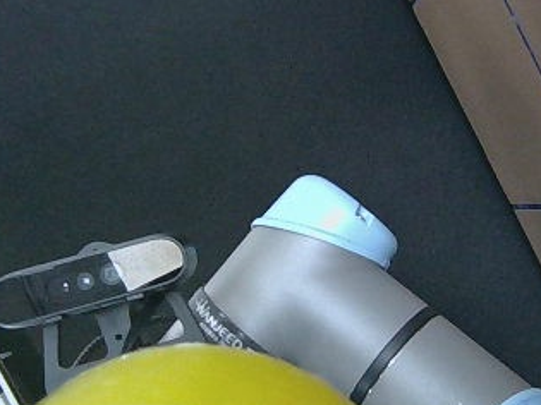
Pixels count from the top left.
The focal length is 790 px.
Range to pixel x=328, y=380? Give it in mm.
Approximately 446 mm.
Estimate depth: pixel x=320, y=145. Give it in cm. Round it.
Roughly 140 cm from the viewpoint.
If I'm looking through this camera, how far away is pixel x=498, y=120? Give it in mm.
Pixel x=498, y=120 sits about 1225 mm away.
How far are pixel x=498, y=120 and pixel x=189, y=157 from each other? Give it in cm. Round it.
It comes to 53 cm.
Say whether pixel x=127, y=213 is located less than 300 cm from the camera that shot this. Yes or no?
Yes.
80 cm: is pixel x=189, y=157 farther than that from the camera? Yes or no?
Yes.
